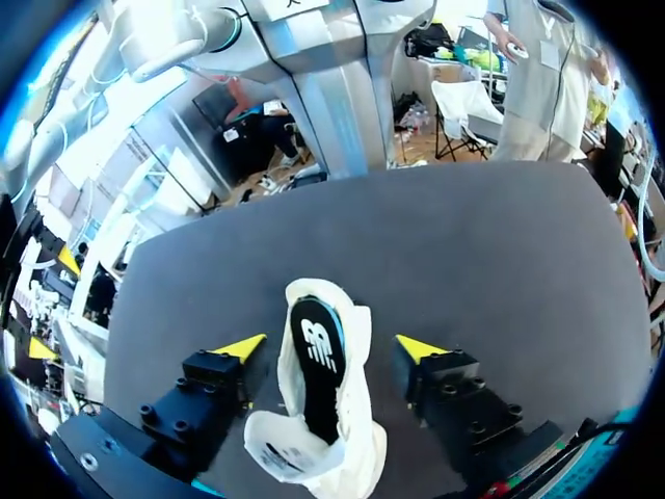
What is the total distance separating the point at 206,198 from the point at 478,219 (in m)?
2.10

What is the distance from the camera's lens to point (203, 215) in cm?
180.6

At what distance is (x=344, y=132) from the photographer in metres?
0.62

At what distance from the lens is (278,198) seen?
479mm

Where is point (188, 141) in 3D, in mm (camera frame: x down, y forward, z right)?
(-892, 1305, -1125)

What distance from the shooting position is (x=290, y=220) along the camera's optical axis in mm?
429

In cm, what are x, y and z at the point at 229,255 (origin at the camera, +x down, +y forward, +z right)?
(0.1, 43.2, -21.5)

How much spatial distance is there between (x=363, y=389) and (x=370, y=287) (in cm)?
16.4

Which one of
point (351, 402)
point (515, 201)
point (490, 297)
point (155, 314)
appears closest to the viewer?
point (351, 402)

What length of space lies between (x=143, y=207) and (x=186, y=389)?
256.6cm

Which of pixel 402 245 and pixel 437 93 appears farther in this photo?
pixel 437 93

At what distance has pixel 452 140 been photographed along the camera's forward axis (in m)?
1.36

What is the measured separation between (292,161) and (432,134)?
132.6 centimetres

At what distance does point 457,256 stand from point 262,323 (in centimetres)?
32.3

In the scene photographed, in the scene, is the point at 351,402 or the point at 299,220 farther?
the point at 299,220

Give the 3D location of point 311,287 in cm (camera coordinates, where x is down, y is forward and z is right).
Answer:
(3.2, 20.9, -1.9)

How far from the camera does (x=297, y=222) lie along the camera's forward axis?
42.1 cm

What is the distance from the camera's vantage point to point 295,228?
41.5cm

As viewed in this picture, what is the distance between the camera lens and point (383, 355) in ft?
0.84

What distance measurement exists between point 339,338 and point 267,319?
0.560ft

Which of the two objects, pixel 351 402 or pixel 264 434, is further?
pixel 351 402

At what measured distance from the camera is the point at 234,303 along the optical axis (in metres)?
0.36

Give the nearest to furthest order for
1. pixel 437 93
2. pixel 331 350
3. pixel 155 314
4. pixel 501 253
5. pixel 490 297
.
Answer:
pixel 331 350 → pixel 490 297 → pixel 501 253 → pixel 155 314 → pixel 437 93
